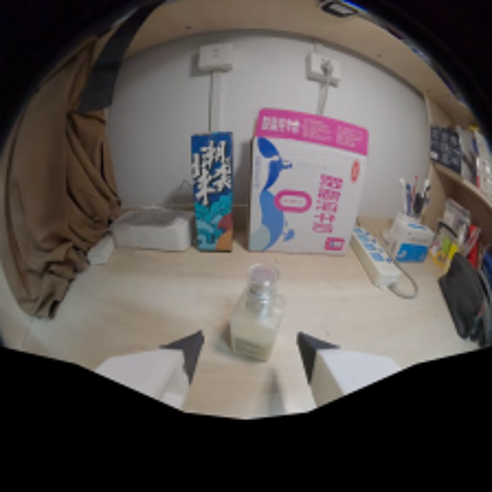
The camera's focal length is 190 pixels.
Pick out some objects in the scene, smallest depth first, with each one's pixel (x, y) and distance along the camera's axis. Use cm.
1. glass perfume bottle: [255, 321]; 16.4 cm
2. blue box: [211, 154]; 29.7 cm
3. white power strip: [378, 266]; 30.6 cm
4. pink and white milk box: [308, 172]; 30.8 cm
5. white plastic box: [159, 229]; 36.9 cm

